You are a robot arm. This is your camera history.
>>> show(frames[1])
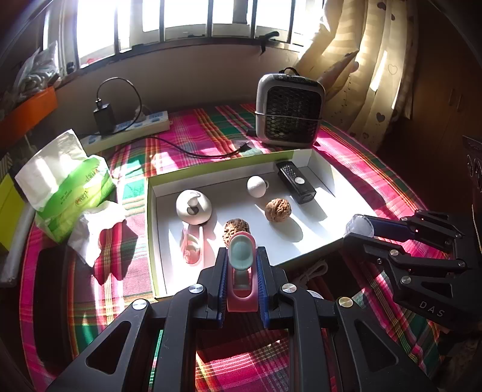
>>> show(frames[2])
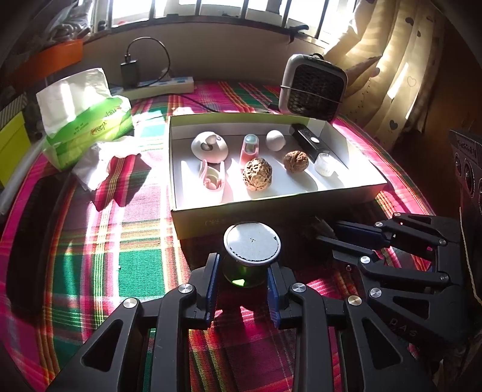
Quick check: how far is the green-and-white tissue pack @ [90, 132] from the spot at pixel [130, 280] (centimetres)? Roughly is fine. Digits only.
19
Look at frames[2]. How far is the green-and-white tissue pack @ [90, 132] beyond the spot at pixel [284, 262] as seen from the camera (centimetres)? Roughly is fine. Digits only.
3
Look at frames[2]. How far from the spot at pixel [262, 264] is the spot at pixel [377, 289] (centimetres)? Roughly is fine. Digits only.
7
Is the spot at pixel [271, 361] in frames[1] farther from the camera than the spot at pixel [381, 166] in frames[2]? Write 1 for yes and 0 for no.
0
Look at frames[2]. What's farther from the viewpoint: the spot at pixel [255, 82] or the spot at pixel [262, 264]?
spot at pixel [255, 82]
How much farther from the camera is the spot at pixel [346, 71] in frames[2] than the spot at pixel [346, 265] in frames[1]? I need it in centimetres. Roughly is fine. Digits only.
23
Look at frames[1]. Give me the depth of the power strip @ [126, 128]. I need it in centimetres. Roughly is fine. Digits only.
33
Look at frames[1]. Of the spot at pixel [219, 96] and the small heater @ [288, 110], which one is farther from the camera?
spot at pixel [219, 96]
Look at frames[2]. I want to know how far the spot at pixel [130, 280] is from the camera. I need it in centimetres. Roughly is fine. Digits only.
11
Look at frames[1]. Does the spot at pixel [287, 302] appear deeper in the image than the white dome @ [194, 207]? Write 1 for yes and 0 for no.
0
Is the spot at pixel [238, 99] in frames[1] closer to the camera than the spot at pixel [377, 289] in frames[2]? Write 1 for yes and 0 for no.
0
